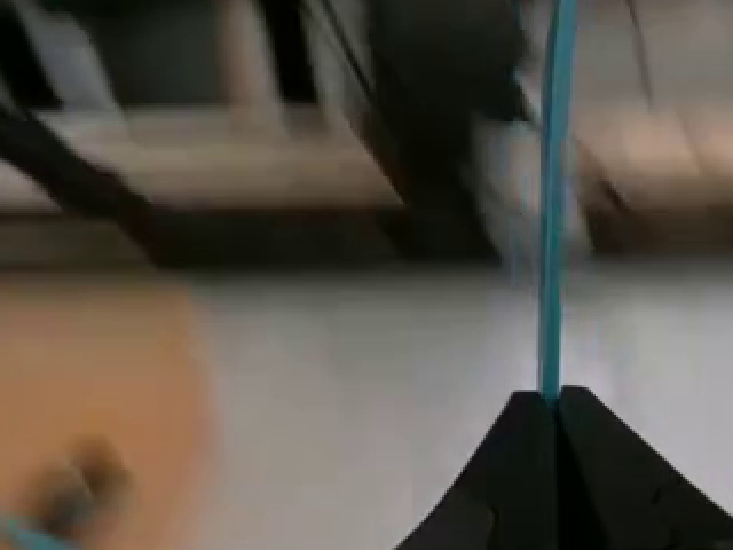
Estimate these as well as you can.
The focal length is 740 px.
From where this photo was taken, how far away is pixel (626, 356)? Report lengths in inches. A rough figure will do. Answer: 15 inches
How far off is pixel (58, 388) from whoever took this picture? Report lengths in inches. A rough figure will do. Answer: 16 inches
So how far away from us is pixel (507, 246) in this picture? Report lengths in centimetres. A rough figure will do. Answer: 43 centimetres
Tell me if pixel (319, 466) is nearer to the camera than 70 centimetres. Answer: yes
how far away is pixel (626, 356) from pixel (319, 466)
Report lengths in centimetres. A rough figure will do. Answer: 17 centimetres
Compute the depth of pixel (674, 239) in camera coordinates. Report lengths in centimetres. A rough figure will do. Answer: 43 centimetres
